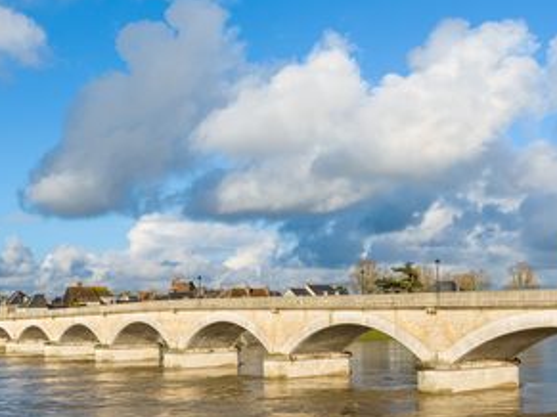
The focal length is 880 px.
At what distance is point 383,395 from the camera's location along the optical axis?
4657 cm

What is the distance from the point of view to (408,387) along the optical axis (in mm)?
50072

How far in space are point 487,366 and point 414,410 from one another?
7260mm

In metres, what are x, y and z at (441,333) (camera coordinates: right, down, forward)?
(8.00, 6.22, 44.19)

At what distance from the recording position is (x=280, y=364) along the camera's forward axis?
5608 cm

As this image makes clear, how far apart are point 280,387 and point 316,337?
18.9 feet

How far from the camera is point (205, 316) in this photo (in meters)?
66.9

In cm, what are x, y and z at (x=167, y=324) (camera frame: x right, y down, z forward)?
(-916, 956, 7217)

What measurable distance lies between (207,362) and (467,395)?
1196 inches

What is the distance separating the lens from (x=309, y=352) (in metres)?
57.9

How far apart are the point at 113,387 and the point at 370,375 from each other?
17106mm

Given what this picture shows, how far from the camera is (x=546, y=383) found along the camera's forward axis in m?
50.1

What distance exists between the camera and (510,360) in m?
47.3

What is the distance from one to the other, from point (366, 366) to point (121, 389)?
2262 cm

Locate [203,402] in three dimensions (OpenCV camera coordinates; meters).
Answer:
(-3.84, 9.99, 45.01)

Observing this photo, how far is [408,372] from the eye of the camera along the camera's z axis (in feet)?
205

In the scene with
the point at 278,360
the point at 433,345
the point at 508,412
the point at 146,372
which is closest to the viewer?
the point at 508,412

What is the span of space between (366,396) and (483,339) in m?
7.55

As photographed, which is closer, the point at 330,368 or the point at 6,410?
the point at 6,410

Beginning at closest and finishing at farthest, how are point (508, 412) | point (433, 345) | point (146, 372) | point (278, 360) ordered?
point (508, 412) → point (433, 345) → point (278, 360) → point (146, 372)

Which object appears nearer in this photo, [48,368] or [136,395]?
[136,395]

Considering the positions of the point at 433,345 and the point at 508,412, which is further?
the point at 433,345

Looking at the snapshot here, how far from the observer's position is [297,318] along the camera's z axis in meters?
55.4
